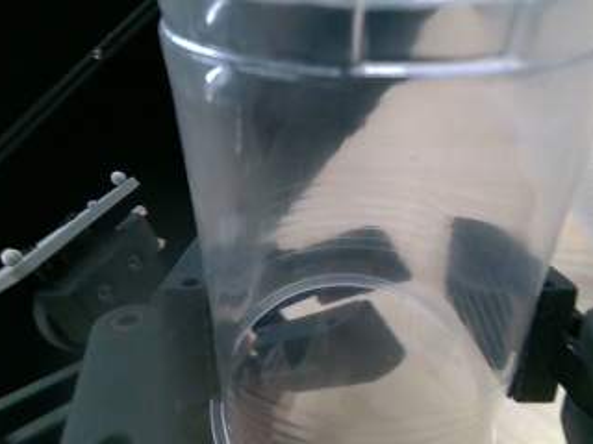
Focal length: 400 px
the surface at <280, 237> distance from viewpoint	0.064 m
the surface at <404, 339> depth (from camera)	0.066 m
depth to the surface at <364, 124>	0.056 m
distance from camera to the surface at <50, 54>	1.026 m
